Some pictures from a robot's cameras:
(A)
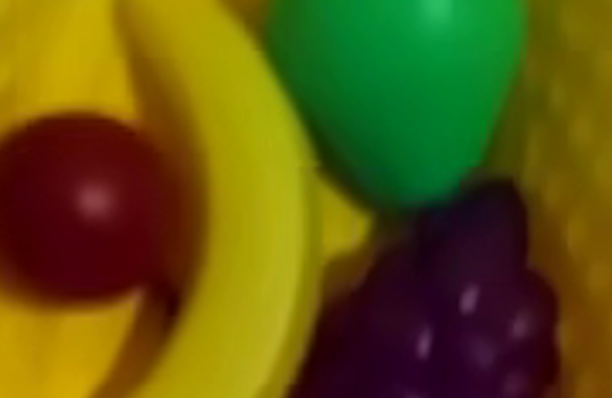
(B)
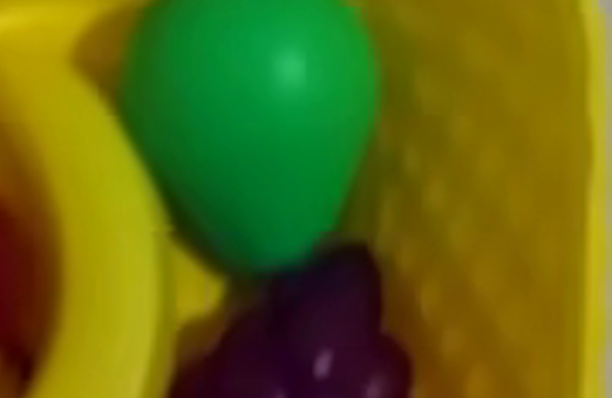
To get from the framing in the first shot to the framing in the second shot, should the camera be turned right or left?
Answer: right
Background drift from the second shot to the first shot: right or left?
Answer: right
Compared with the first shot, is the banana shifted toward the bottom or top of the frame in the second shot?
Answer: bottom
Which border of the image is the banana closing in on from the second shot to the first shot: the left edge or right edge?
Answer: right edge
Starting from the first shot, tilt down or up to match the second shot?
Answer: up
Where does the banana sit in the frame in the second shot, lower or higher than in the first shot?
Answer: lower
